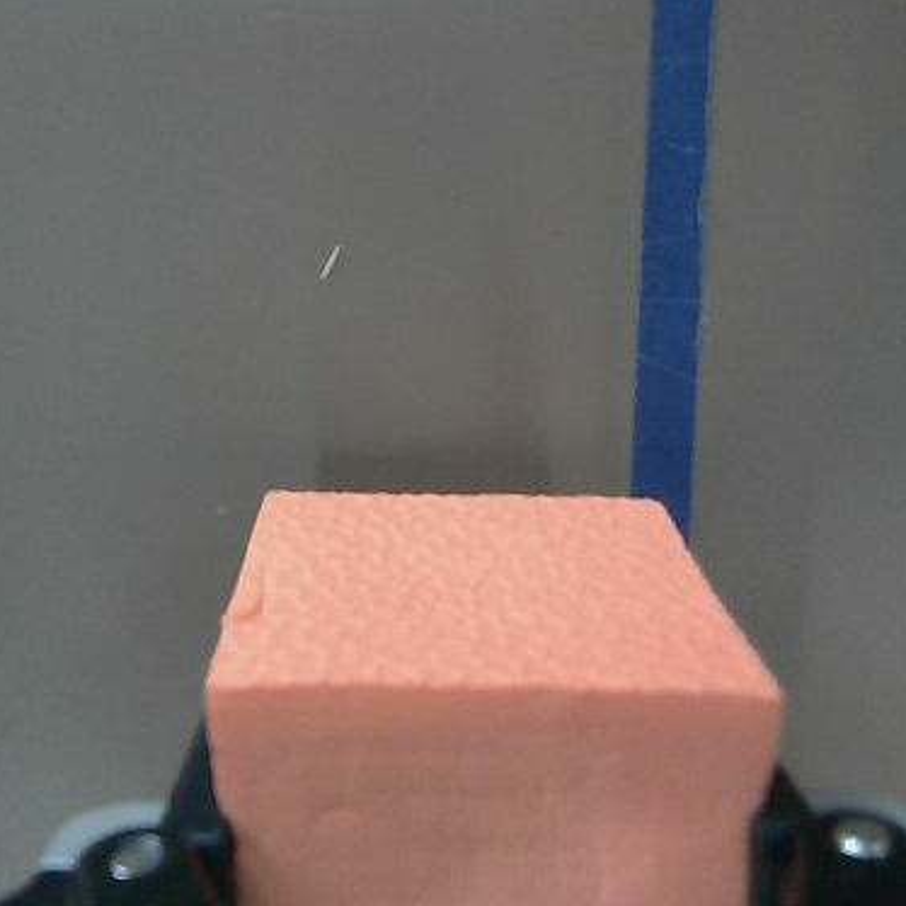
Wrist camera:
Euclidean distance to the block at <483, 698> from fingertips (cm) ... 4
